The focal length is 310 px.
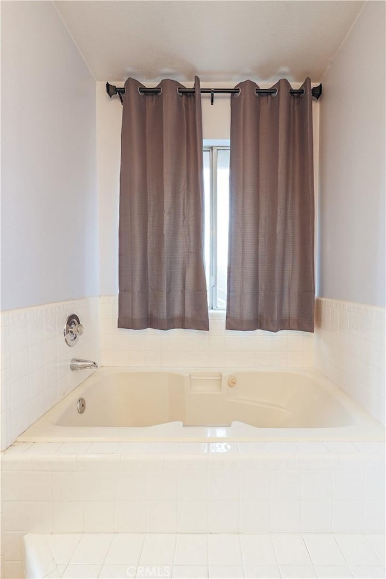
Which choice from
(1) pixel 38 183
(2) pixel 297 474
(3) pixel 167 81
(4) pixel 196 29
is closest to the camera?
(2) pixel 297 474

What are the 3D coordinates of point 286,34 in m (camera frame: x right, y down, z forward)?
(0.50, -1.37, 1.67)

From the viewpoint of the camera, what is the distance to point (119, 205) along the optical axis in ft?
6.82

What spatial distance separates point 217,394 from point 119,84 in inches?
85.4

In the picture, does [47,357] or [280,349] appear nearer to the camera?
[47,357]

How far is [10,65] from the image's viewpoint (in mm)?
1175

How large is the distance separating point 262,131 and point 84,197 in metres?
1.19

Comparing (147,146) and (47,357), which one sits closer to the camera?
(47,357)

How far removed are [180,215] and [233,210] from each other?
1.11ft

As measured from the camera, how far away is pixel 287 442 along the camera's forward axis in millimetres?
1150

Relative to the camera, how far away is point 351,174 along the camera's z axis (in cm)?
161

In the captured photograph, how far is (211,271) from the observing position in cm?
226

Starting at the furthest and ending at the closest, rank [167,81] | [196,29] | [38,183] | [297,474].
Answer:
1. [167,81]
2. [196,29]
3. [38,183]
4. [297,474]

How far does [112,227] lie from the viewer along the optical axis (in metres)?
2.16

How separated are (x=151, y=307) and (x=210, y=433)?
1.00 meters

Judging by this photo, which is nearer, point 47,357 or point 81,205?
point 47,357

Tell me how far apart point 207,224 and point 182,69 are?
38.4 inches

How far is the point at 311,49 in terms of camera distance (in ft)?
5.82

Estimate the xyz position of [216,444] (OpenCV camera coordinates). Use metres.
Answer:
(0.09, 0.57, 1.15)

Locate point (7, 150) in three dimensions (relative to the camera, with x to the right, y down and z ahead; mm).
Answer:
(-690, -518, 1158)

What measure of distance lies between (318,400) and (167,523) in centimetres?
106

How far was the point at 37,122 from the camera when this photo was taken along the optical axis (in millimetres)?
1366

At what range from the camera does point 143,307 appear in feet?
6.63
